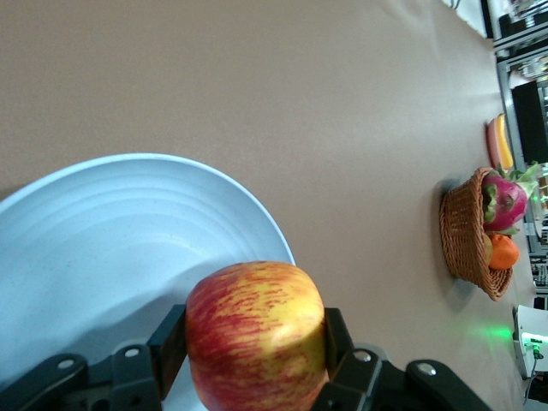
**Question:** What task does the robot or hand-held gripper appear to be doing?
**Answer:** It seems to be moving a piece of fruit to or from a plate.

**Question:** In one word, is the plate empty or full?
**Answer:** Empty

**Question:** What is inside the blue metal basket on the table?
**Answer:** The basket is brown wicker, and it holds fruit.

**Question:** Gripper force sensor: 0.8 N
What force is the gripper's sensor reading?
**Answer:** 0.8 N

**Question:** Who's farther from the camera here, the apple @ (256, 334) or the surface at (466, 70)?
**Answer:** the surface at (466, 70)

